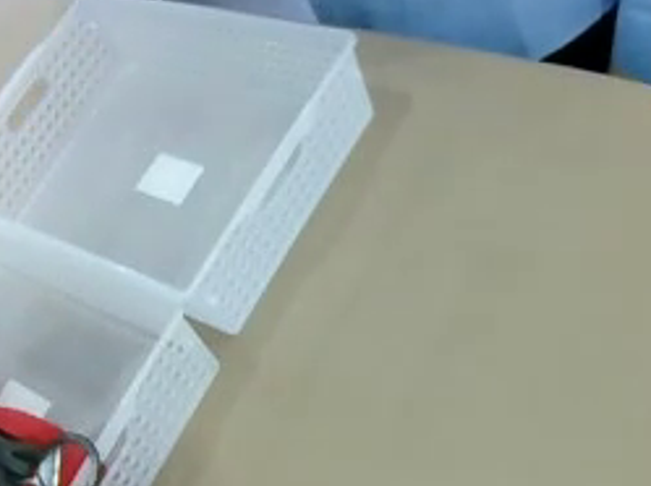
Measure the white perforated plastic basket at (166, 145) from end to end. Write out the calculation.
Real size ≈ 23.3 cm
Edge pixels: (70, 288), (239, 14)
Size in pixels = √((239 - 70)² + (288 - 14)²) = 322 px
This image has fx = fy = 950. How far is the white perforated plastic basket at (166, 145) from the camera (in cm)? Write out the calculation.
Depth = focal length × real size / size in pixels = 950 × 23.3 / 322 = 68.7 cm
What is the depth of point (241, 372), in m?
0.605
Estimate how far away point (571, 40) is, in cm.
73.1
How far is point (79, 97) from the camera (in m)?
0.763
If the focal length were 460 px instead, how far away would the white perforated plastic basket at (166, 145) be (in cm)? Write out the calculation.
Depth = focal length × real size / size in pixels = 460 × 23.3 / 322 = 33.3 cm
